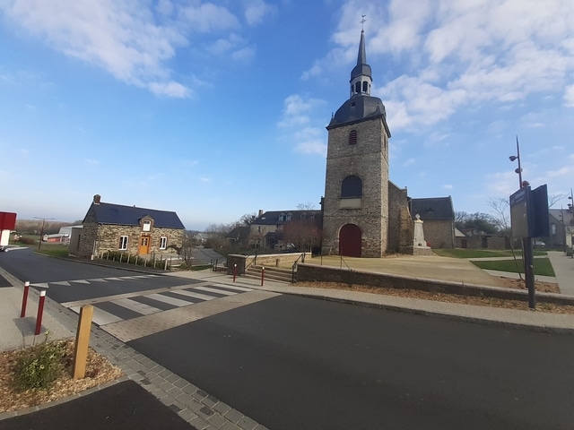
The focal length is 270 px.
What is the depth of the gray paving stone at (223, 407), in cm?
316.4
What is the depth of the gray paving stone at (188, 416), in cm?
301.6
